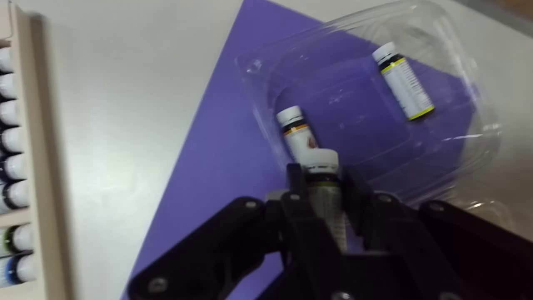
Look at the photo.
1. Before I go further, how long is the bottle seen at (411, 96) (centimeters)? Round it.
7
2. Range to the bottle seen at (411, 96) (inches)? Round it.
11
